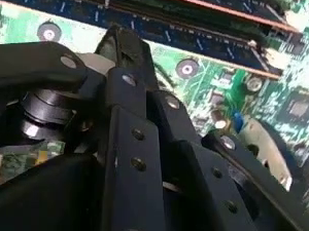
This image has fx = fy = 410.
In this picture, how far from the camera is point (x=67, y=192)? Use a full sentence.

Seen from the camera, point (x=67, y=192) lies at a depth of 7.7 cm.

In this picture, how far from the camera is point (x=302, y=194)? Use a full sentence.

Seen from the camera, point (x=302, y=194) lies at a depth of 18.7 cm.

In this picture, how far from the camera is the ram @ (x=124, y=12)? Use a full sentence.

Seen from the camera, the ram @ (x=124, y=12) lies at a depth of 18.1 cm.

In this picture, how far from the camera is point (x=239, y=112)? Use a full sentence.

Seen from the camera, point (x=239, y=112) lies at a depth of 22.6 cm.

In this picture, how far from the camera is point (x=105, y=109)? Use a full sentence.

Seen from the camera, point (x=105, y=109) lies at a depth of 9.8 cm.

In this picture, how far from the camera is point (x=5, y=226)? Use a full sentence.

Seen from the camera, point (x=5, y=226) lies at a depth of 6.4 cm.

